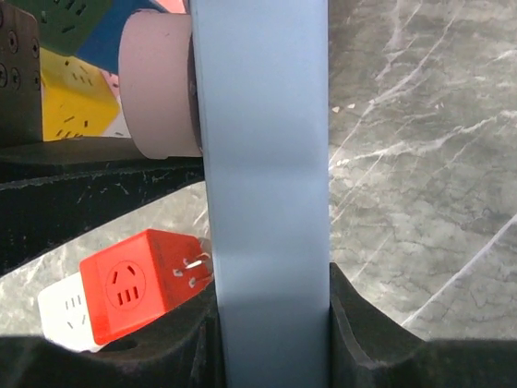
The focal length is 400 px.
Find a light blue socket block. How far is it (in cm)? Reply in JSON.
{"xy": [259, 39], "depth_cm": 8.0}
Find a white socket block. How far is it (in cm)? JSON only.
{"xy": [66, 325], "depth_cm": 27.9}
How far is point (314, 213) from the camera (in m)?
0.09
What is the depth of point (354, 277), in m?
0.25
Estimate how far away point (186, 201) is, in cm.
31.5
